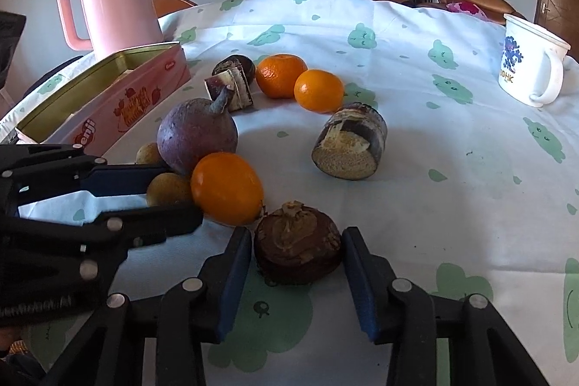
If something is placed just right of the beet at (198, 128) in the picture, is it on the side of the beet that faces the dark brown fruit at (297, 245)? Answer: Yes
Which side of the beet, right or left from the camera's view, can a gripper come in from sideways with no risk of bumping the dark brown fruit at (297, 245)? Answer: Left
